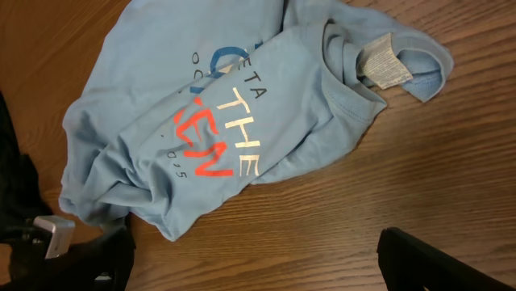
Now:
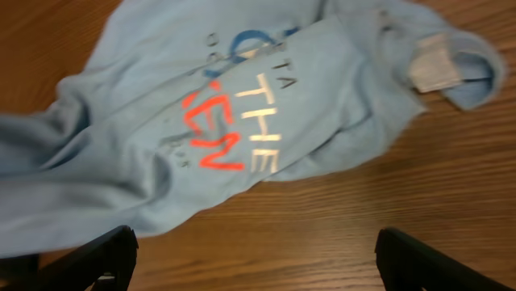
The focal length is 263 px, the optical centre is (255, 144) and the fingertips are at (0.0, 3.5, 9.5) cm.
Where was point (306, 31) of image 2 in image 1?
[268, 45]
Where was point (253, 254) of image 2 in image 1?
[252, 253]
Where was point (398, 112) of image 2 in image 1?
[356, 111]
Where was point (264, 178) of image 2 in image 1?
[251, 181]
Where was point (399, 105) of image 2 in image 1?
[355, 105]
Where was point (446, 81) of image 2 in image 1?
[400, 76]
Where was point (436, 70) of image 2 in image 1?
[388, 68]
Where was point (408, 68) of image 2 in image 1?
[361, 69]
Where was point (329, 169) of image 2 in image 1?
[306, 168]
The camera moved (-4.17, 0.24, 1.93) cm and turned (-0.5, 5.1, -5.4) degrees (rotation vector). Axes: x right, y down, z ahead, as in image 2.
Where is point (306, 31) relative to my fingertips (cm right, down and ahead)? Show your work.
Same point in image 1: (268, 45)
Lens distortion: small
With the camera's turn undone = (268, 45) rotated by (0.5, -5.1, 5.4) degrees = (254, 43)
Shift in x = 254 - 306 = -52 px
Pixels from centre = 254 - 255 = -1 px
Depth = (focal length * move right - pixels from centre * move ahead) / shift = (263 * (-4.17) - (-1) * 1.93) / (-52) = (-1096.71 - (-1.93)) / (-52) = -1094.78 / (-52) = 21.1 cm
Right of the camera = (x - centre x) * depth / focal length = (306 - 255) * 21.1 / 263 = 4.1 cm
Down from the camera = (y - centre y) * depth / focal length = (31 - 144) * 21.1 / 263 = -9.1 cm
From the fingertips = (right, down, depth) - fingertips = (4.1, -9.1, 21.1) - (0.0, 3.5, 9.5) = (4.1, -12.6, 11.6) cm
Would the fingertips close on that exact spot? no
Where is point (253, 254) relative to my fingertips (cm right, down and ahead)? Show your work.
Same point in image 1: (252, 253)
Lens distortion: small
With the camera's turn undone = (252, 253) rotated by (0.5, -5.1, 5.4) degrees = (218, 249)
Shift in x = 218 - 253 = -35 px
Pixels from centre = 218 - 255 = -37 px
Depth = (focal length * move right - pixels from centre * move ahead) / shift = (263 * (-4.17) - (-37) * 1.93) / (-35) = (-1096.71 - (-71.41)) / (-35) = -1025.3 / (-35) = 29.3 cm
Right of the camera = (x - centre x) * depth / focal length = (253 - 255) * 29.3 / 263 = -0.2 cm
Down from the camera = (y - centre y) * depth / focal length = (254 - 144) * 29.3 / 263 = 12.3 cm
From the fingertips = (right, down, depth) - fingertips = (-0.2, 12.3, 29.3) - (0.0, 3.5, 9.5) = (-0.2, 8.8, 19.8) cm
Would the fingertips close on that exact spot? no
